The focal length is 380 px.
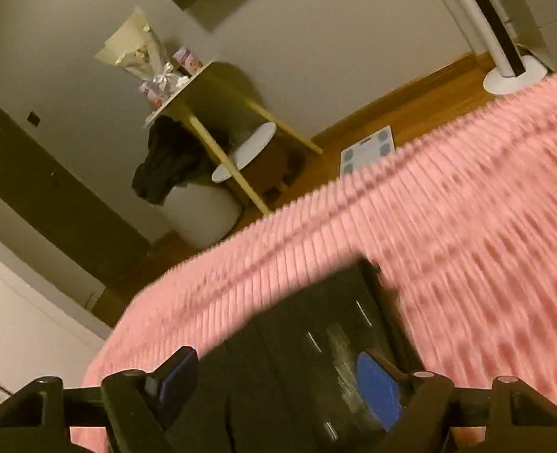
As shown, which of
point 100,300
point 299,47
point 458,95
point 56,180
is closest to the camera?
point 458,95

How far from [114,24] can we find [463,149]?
1.953 metres

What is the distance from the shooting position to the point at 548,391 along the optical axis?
6.62 inches

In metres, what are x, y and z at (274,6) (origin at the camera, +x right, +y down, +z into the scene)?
(-0.017, -0.984, 1.537)

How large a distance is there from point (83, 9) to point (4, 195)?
1896 mm

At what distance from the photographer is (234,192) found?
1.970 meters

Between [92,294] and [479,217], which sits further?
[92,294]

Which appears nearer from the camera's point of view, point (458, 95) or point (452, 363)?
point (452, 363)

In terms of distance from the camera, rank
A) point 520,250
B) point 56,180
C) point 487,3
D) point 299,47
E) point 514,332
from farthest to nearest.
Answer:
point 56,180
point 299,47
point 487,3
point 520,250
point 514,332

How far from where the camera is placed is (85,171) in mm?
2465

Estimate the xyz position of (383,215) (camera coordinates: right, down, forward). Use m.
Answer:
(0.107, -0.012, 0.387)

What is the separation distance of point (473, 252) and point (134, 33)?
5.521 feet

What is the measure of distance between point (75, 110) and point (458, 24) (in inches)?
84.63

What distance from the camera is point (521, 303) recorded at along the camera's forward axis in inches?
8.62

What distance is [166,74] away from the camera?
1.533m

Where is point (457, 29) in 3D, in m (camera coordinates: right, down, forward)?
(0.755, -0.863, 1.383)

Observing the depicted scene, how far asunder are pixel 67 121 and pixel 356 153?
1.826 metres

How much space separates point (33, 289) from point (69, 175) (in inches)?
56.70

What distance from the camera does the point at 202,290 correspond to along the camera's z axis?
0.557 metres

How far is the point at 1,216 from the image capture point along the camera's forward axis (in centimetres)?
266.1

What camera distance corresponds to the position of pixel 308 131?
1908mm

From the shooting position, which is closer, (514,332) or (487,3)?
(514,332)

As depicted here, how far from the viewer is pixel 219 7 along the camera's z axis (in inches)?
62.12
